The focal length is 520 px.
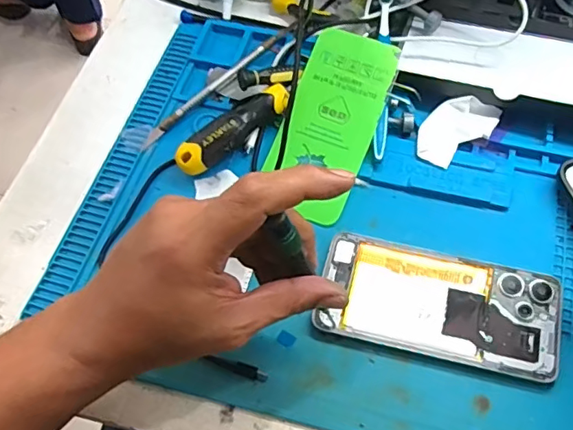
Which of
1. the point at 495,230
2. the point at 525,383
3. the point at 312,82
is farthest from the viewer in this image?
the point at 312,82

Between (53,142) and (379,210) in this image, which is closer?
(379,210)

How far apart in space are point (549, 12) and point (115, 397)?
19.35 inches

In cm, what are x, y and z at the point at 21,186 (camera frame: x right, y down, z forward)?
(-21.2, -2.4, 45.1)

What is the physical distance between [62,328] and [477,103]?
34.2 cm

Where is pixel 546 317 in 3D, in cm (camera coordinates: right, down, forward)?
(18.0, 7.1, 34.2)

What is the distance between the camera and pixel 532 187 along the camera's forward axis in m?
0.391

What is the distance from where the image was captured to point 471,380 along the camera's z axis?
0.338m

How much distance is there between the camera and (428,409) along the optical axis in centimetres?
33.6

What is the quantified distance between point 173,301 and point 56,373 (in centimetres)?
7.7

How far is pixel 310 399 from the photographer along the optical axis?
0.347 m

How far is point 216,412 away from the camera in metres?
0.355

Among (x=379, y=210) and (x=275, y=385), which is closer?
(x=275, y=385)

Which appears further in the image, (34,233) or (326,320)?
(34,233)

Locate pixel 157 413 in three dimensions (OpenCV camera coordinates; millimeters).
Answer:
(-83, 132, 360)

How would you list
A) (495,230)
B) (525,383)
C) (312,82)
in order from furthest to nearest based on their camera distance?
(312,82), (495,230), (525,383)

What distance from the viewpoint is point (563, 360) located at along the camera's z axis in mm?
338

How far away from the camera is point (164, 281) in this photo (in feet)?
0.840

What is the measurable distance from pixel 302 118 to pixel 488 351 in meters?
0.226

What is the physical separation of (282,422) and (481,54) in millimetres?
350

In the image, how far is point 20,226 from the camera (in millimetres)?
429

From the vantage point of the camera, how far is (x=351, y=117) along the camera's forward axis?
16.37 inches

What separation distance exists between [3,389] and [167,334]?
96mm
